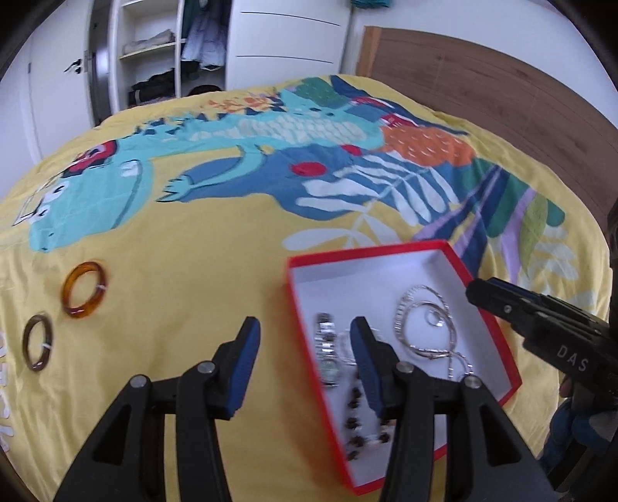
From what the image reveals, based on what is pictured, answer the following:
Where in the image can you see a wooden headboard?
(483, 100)

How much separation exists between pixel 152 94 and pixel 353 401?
166.6 cm

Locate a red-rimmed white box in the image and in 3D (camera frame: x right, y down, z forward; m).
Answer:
(487,321), at (0.204, 0.068, 0.202)

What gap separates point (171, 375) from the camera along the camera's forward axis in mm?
164

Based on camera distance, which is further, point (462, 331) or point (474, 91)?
point (474, 91)

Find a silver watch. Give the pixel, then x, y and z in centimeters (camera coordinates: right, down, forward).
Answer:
(328, 355), at (2.0, 8.3, 19.3)

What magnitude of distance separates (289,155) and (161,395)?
438 mm

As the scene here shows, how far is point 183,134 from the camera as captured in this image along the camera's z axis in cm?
47.2

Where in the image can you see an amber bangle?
(84, 290)

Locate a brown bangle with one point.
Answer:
(37, 342)

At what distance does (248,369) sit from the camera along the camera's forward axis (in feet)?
0.297

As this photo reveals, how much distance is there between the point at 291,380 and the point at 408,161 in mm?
498

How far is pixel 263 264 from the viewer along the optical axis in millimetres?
247

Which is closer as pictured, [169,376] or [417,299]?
[169,376]

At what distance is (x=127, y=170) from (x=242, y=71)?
1.109m

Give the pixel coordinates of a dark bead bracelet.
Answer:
[353,421]

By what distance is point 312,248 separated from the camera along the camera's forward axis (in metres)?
0.269

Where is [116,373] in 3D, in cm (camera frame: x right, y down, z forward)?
(-17.5, 10.6, 14.8)

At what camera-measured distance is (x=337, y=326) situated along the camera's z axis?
21.4 centimetres

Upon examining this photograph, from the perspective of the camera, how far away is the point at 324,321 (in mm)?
214

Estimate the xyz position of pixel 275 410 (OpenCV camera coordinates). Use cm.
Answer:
(-2.3, 11.9, 15.9)

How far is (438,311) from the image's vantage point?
0.237 metres

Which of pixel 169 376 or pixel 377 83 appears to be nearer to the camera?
pixel 169 376
